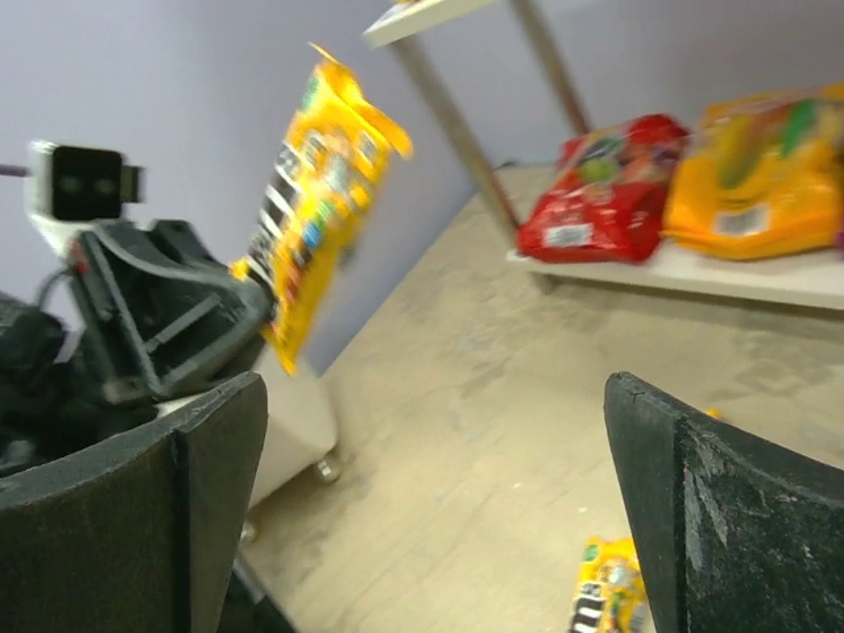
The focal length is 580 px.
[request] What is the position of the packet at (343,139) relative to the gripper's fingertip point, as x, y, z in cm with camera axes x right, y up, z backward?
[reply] (-3.5, 8.4, -6.0)
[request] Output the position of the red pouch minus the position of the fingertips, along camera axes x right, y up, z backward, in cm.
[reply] (14.4, 11.3, -39.3)
